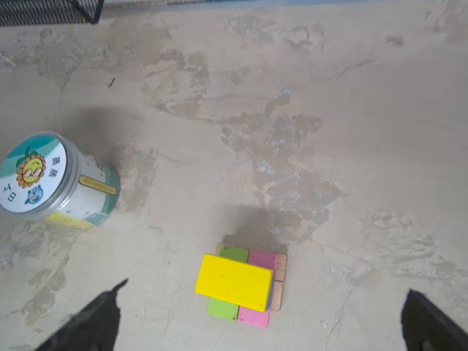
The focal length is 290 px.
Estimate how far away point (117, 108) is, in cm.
41.0
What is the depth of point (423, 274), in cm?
29.0
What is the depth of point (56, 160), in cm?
29.0
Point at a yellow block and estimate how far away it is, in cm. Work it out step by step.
Position in the image: (233, 281)
Edges: (199, 273), (269, 291)
Span in the image = sqrt((269 - 199)**2 + (291 - 273)**2) = 72 px
Real span ~ 6.0 cm
Distance from the camera = focal length * real span / span in the image = 290 * 6.0 / 72 = 24.2 cm
